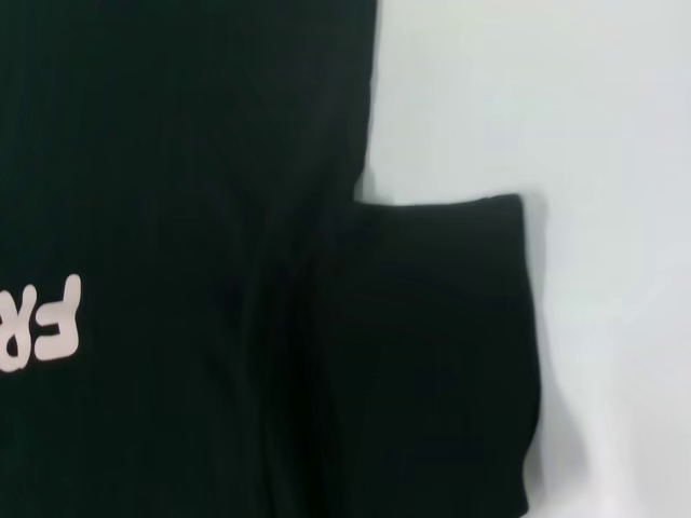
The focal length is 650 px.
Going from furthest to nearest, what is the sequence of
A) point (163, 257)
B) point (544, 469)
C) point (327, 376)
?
point (163, 257) → point (327, 376) → point (544, 469)

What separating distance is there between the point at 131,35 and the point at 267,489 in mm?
282

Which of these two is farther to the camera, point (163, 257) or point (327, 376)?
point (163, 257)

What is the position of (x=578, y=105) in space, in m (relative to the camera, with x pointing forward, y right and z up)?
(0.267, 0.091, 0.063)

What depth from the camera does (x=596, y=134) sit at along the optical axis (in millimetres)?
260

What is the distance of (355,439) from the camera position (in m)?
0.274

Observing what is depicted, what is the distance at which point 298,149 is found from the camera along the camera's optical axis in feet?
1.063

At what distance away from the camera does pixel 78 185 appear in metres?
0.392

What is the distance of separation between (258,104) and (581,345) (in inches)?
7.93

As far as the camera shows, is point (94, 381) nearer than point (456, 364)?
No

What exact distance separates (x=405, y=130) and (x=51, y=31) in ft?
0.927

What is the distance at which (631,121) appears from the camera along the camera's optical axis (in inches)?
10.05

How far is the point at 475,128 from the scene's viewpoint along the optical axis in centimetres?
28.5

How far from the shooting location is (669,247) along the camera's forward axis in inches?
9.38

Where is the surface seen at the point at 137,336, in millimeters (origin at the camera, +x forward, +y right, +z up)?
(342, -112, -40)

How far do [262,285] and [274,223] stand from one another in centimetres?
3.1

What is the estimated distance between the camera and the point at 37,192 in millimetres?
410

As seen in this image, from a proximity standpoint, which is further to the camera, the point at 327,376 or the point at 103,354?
the point at 103,354

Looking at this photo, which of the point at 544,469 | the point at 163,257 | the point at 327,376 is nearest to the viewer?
the point at 544,469

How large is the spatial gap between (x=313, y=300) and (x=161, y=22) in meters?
0.208

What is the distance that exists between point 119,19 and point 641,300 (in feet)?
1.132

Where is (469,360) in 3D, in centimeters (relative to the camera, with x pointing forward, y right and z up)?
(26.0, 4.6, -4.0)

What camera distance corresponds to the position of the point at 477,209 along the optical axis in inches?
10.77
